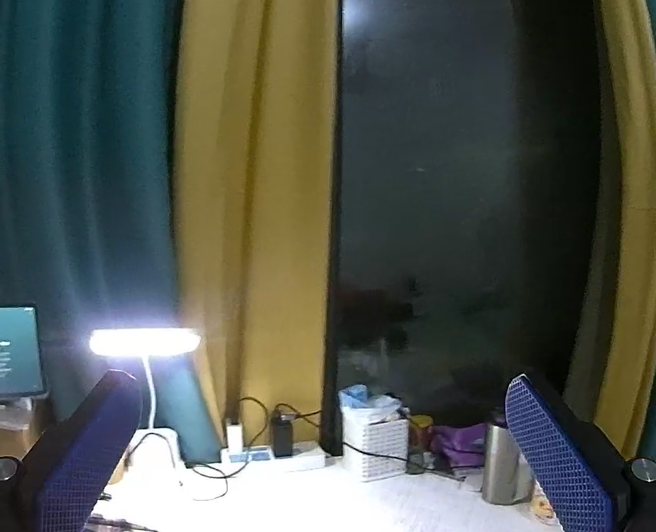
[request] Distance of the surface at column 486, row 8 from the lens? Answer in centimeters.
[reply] It's roughly 83.1 centimeters from the lens.
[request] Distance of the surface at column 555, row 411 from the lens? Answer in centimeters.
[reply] It's roughly 8.6 centimeters from the lens.
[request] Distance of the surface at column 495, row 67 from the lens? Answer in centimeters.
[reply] It's roughly 84.6 centimeters from the lens.
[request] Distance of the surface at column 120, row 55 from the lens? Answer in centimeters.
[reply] It's roughly 62.3 centimeters from the lens.
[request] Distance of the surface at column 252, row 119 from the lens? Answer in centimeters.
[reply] It's roughly 73.0 centimeters from the lens.
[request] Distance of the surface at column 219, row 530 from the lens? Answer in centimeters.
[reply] It's roughly 54.7 centimeters from the lens.
